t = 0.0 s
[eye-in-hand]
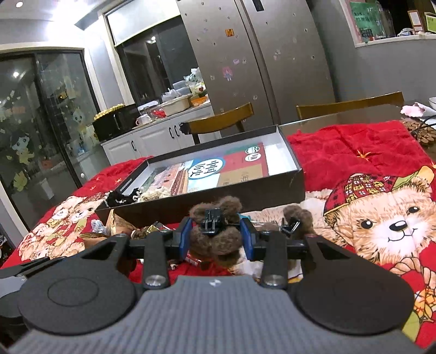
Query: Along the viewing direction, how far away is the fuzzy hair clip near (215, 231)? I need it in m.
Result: 0.13 m.
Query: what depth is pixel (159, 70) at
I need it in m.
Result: 2.09 m.
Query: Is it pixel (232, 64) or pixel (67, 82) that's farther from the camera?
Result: Pixel (67, 82).
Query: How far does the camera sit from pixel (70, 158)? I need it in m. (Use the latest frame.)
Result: 1.73 m.
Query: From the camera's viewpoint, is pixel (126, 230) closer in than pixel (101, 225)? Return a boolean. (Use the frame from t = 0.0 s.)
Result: False
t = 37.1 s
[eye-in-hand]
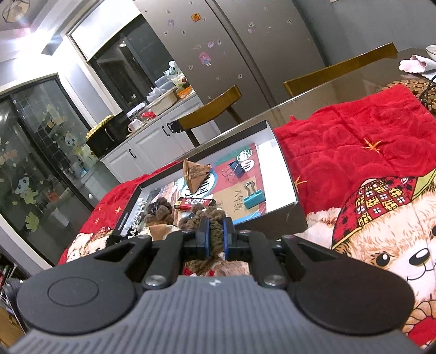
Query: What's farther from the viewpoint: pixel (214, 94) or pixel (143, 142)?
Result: Pixel (143, 142).
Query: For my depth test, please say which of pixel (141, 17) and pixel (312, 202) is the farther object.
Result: Pixel (141, 17).
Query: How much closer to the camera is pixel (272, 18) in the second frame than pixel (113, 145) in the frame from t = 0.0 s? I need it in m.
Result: 1.02 m.
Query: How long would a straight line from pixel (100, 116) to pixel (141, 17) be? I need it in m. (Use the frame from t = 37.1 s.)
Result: 1.27 m.
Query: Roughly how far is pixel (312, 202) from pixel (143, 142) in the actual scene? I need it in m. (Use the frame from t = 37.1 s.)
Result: 1.90 m.
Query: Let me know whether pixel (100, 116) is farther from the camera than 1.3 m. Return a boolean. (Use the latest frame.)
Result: True
